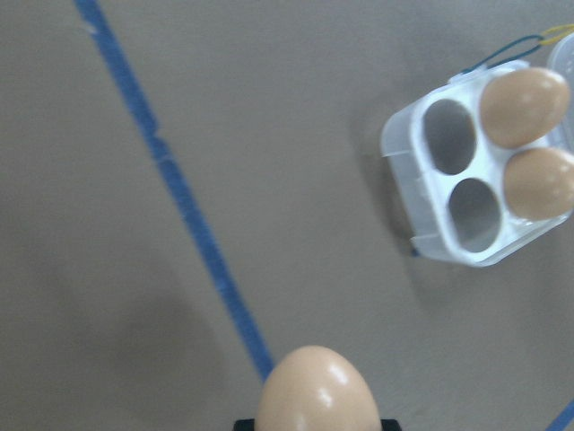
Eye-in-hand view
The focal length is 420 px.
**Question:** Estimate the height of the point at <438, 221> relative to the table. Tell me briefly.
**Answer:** Its height is 2.9 cm.

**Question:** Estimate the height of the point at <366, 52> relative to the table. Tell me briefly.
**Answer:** It's 0.0 cm up.

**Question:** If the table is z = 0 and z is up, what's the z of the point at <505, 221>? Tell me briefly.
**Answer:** It's 3.2 cm up.

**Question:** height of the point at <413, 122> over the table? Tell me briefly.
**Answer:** It's 2.9 cm up.

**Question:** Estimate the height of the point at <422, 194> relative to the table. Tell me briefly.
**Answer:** Its height is 2.4 cm.

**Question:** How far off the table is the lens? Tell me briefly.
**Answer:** It's 21.7 cm up.

